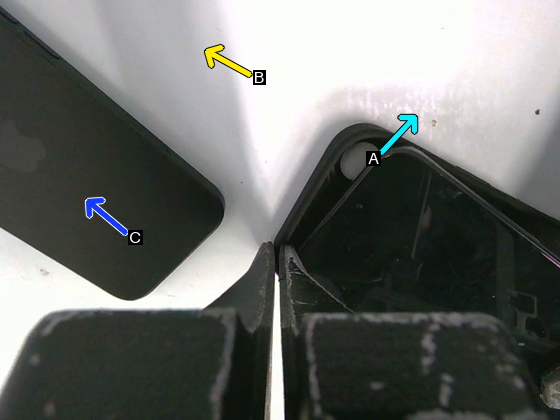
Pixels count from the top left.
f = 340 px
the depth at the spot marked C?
5.2 in

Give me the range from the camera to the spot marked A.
5.1 in

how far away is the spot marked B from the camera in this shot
4.6 in

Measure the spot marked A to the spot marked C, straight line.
5.1 in

